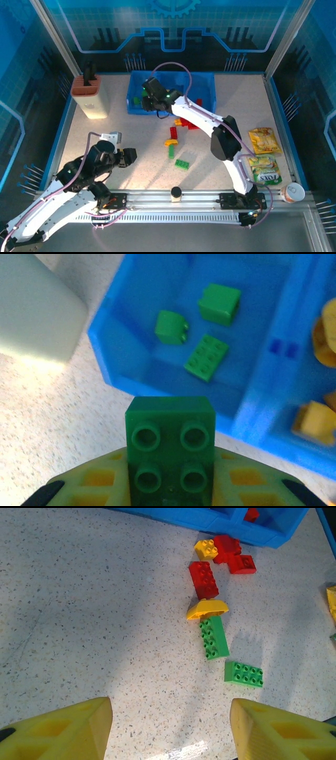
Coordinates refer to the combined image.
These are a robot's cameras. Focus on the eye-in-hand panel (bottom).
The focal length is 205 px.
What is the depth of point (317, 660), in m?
0.448
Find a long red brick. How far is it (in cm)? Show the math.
Pixel: (204, 579)
Edge pixels: (193, 582), (213, 576)
Apparent size = sqrt((213 - 193)^2 + (582 - 576)^2) = 21 px
Actual size: about 3.6 cm
Depth = focal length * actual size / apparent size = 205 * 3.6 / 21 = 35.1 cm
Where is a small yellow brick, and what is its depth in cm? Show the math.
Pixel: (206, 548)
Edge pixels: (201, 540), (210, 560)
Apparent size = sqrt((210 - 201)^2 + (560 - 540)^2) = 22 px
Actual size: about 4.0 cm
Depth = focal length * actual size / apparent size = 205 * 4.0 / 22 = 37.3 cm
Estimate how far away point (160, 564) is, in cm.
33.7
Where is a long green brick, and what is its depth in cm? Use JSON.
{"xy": [214, 637], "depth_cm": 30.7}
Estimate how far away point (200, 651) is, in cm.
32.2
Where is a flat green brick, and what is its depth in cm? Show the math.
Pixel: (243, 674)
Edge pixels: (242, 684), (245, 664)
Apparent size = sqrt((245 - 242)^2 + (684 - 664)^2) = 20 px
Actual size: about 3.1 cm
Depth = focal length * actual size / apparent size = 205 * 3.1 / 20 = 31.8 cm
